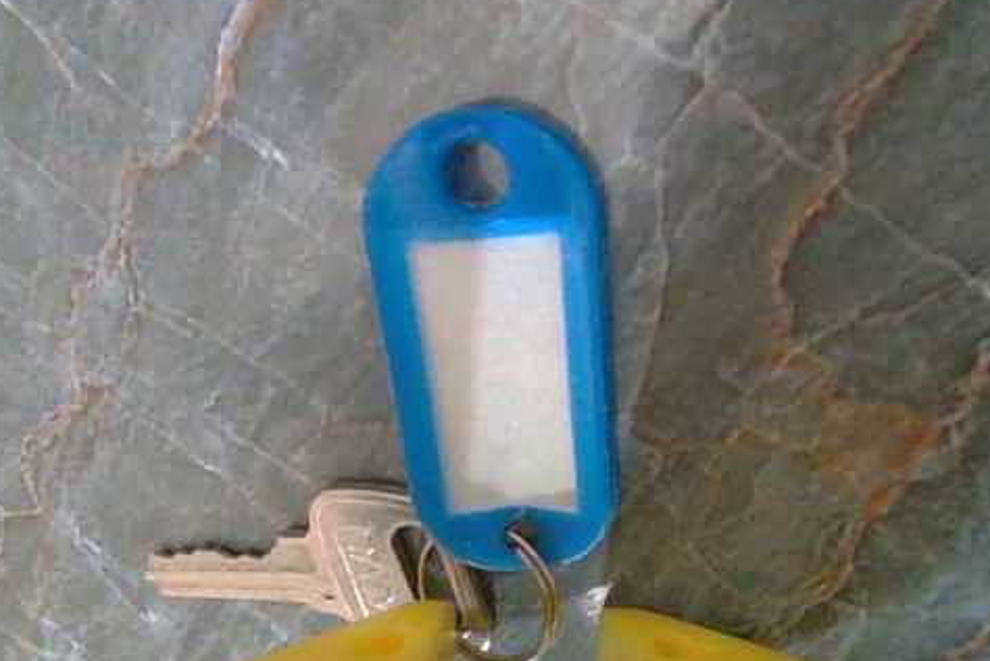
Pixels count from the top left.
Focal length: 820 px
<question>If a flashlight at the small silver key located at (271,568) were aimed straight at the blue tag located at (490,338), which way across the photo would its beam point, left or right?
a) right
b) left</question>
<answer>a) right</answer>
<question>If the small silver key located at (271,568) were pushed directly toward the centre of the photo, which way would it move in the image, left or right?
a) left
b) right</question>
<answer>b) right</answer>
